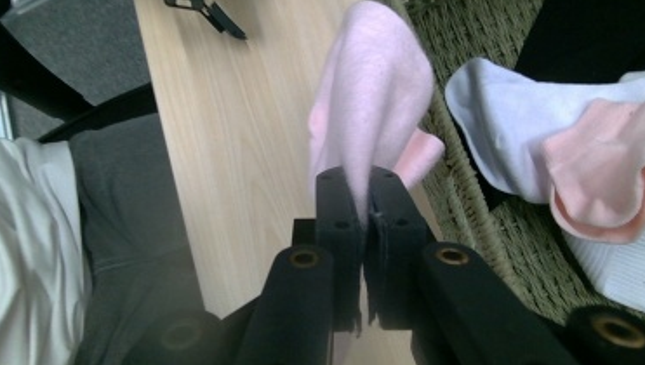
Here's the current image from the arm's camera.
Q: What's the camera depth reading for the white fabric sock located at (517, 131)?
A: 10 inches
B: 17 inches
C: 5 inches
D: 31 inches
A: A
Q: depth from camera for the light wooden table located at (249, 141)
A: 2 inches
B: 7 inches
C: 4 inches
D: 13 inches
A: D
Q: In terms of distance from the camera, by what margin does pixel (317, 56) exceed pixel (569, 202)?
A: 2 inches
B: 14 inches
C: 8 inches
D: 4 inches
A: D
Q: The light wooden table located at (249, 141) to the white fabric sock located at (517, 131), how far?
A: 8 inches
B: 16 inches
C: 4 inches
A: A
